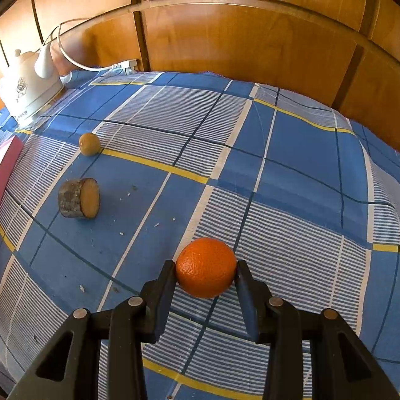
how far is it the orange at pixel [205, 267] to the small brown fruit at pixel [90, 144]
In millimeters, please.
178
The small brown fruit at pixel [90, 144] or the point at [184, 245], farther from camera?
small brown fruit at pixel [90, 144]
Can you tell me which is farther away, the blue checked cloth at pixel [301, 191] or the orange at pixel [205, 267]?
blue checked cloth
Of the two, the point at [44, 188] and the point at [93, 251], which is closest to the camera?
point at [93, 251]
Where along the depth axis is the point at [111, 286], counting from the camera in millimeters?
122
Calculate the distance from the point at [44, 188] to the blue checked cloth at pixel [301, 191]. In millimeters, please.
282
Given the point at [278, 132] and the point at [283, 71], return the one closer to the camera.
point at [278, 132]
